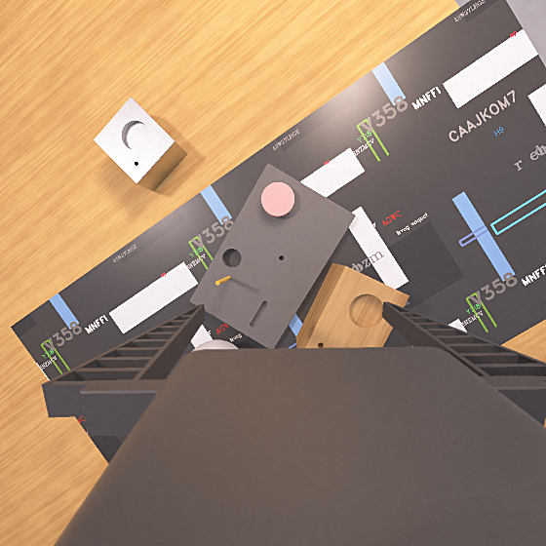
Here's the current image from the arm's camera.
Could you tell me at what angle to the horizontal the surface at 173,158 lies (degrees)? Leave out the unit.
90
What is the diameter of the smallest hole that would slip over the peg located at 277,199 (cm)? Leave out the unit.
3.5
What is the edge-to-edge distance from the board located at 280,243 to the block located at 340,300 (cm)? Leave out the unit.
0.7
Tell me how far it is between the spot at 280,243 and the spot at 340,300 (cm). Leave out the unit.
9.4
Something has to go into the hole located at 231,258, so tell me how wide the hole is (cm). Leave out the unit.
2.1
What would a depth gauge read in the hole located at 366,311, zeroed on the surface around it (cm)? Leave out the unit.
0.6
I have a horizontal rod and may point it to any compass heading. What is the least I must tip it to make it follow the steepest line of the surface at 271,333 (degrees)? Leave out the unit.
0
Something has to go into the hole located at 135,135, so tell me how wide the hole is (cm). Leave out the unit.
2.9
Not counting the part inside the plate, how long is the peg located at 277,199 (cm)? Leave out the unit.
1.0
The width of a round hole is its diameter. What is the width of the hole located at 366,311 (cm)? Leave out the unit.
3.1
